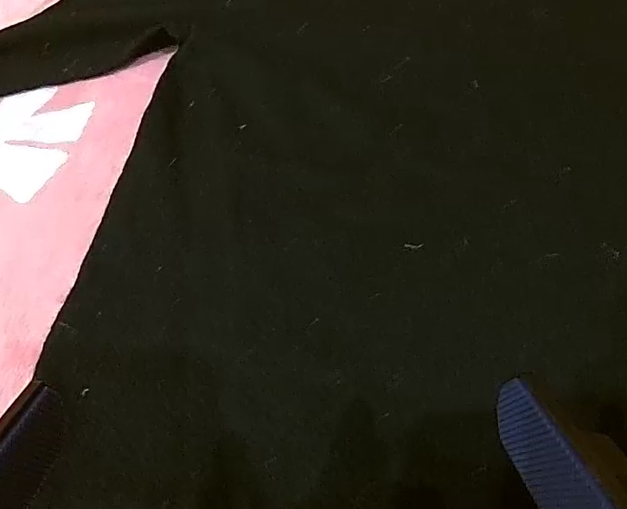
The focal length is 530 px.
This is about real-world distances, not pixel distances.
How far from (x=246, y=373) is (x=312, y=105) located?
0.144 meters

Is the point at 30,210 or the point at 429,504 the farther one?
the point at 30,210

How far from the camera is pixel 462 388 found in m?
0.184

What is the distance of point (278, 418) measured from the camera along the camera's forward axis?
0.182 metres

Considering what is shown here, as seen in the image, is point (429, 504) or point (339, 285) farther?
point (339, 285)

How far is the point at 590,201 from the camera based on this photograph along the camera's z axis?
224 millimetres

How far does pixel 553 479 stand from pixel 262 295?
0.140 metres

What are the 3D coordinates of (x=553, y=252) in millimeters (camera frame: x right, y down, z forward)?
(102, 0, 211)

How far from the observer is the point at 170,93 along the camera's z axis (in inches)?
11.04

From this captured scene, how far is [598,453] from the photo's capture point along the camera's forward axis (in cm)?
8.3

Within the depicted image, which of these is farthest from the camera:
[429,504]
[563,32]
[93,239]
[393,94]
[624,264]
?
[563,32]

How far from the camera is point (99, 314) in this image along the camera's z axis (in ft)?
0.678

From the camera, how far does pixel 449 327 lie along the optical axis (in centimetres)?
19.7

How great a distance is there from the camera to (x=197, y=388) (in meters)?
0.189

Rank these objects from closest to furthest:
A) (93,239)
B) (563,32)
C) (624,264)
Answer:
1. (624,264)
2. (93,239)
3. (563,32)

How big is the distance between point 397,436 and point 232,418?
5.9cm

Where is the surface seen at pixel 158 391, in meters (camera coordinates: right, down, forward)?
(-0.057, 0.052, 0.189)

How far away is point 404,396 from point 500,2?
10.99 inches

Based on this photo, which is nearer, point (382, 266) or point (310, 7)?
point (382, 266)

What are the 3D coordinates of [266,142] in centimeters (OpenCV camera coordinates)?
(-2.2, -5.5, 25.4)

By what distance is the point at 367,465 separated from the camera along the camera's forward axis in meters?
0.172

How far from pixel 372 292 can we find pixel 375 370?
0.032m

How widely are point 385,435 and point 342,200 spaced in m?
0.103
